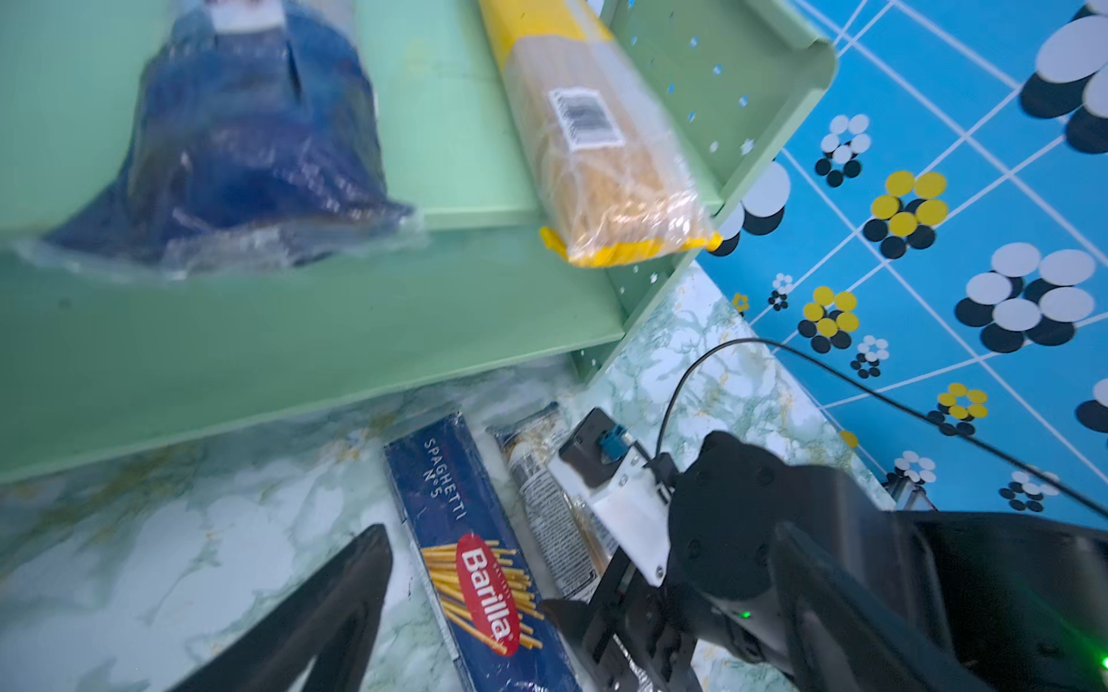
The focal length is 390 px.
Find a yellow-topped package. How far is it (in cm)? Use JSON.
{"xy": [609, 169], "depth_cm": 15.8}
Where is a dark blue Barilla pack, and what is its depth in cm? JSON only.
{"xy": [502, 638], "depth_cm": 28.6}
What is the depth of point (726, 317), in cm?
63.3
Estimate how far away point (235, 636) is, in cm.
26.8
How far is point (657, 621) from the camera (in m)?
0.23
